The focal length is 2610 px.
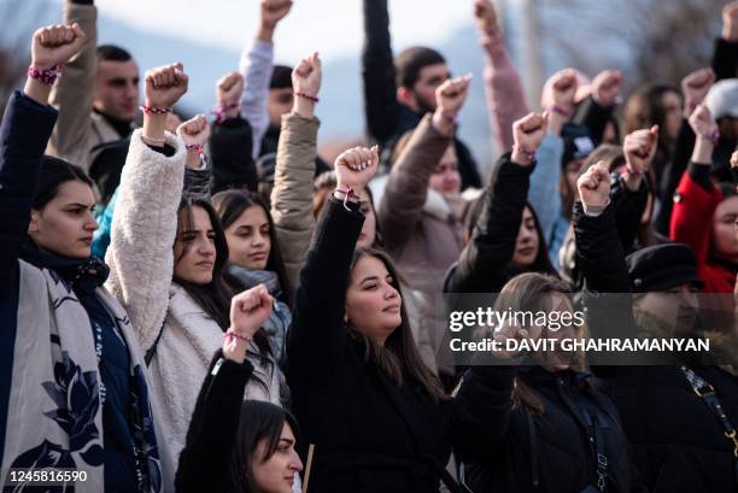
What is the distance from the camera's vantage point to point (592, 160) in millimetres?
12625

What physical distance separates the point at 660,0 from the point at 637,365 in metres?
39.4

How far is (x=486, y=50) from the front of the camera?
573 inches

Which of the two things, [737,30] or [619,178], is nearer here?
[619,178]

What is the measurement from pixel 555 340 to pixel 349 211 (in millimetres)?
1472

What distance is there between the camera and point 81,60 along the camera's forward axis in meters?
11.8

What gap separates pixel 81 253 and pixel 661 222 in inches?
212

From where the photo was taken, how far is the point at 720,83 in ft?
48.2

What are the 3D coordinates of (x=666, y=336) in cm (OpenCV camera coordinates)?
(125, 38, 1094)

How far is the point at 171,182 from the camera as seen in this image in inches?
349

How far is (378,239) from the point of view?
11476 mm

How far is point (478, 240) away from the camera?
11.0m

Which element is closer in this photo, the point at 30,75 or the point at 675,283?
the point at 30,75

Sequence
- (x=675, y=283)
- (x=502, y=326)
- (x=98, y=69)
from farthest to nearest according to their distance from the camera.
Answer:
(x=98, y=69), (x=675, y=283), (x=502, y=326)

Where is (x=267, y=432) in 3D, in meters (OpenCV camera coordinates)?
(-0.32, 0.59, 8.29)

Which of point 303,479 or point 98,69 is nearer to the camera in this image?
point 303,479

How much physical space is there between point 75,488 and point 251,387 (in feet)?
4.54

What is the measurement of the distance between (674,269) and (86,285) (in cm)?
349

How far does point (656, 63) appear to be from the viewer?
1866 inches

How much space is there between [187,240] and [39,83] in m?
1.77

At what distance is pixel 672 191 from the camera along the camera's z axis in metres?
13.4

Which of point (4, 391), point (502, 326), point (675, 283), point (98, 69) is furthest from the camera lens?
point (98, 69)

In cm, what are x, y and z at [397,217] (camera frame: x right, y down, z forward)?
(13, -14, 1232)
